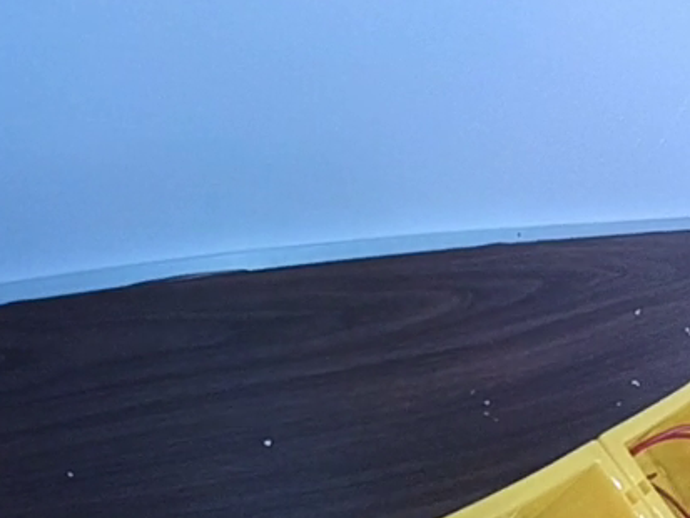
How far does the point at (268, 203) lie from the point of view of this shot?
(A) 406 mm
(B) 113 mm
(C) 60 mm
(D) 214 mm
A
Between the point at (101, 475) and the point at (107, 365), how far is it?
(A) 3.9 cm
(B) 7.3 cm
B
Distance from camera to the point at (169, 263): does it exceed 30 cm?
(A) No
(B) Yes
B
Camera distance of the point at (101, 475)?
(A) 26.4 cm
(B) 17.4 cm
A
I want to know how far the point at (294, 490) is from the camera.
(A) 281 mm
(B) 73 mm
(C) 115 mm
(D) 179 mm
A
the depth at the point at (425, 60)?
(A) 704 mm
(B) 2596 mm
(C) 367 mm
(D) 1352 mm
C
